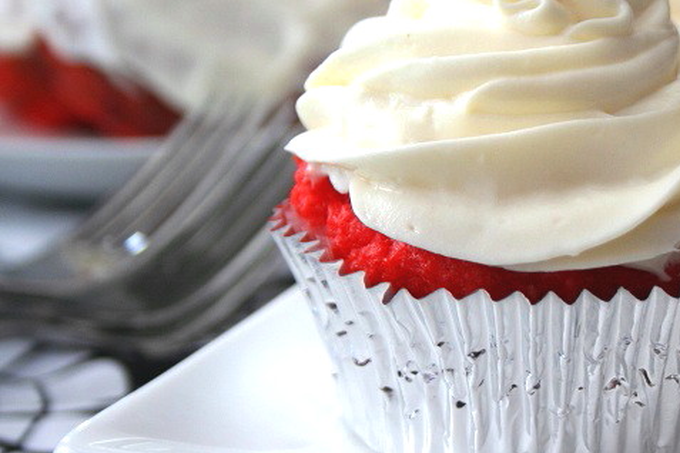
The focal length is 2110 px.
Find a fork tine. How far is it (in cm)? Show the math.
Location: (225, 178)
Opposite edges: (151, 250), (290, 120)
Apparent span = sqrt((290 - 151)^2 + (250 - 120)^2) = 190 px
Real span: about 3.4 cm
Depth = focal length * real span / apparent span = 2110 * 3.4 / 190 = 37.8 cm
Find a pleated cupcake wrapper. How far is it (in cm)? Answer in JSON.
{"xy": [553, 372], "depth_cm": 26.8}
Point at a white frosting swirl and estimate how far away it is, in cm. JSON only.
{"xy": [549, 113], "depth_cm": 26.9}
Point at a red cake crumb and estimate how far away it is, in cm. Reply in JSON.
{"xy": [502, 282], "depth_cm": 26.2}
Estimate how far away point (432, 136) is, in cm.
26.6
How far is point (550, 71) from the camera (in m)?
0.27
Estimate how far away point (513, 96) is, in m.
0.27
